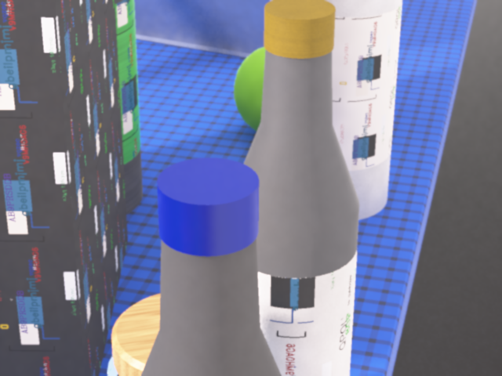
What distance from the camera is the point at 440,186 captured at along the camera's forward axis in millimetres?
2379

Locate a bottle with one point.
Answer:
[303,197]

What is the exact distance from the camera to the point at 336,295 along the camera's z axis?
50.0 cm

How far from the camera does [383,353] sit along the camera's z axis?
628 millimetres

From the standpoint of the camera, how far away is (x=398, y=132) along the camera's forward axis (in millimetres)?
893

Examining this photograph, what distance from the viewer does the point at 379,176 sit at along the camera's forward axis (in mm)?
760

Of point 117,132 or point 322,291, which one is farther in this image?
point 117,132

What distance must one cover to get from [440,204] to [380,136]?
62.96 inches

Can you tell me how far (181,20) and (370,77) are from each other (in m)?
0.35

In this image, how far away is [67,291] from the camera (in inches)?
21.00

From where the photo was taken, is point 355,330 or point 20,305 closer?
point 20,305

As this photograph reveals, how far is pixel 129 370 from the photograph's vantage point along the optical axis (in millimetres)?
435

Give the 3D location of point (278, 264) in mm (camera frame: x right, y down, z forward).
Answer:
(12, 34, 484)

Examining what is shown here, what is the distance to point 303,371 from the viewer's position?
512 mm

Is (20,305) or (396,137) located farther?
(396,137)

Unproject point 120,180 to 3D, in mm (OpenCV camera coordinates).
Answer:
(-83, -5, 692)

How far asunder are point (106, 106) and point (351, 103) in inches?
6.99

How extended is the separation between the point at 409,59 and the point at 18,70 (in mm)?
617
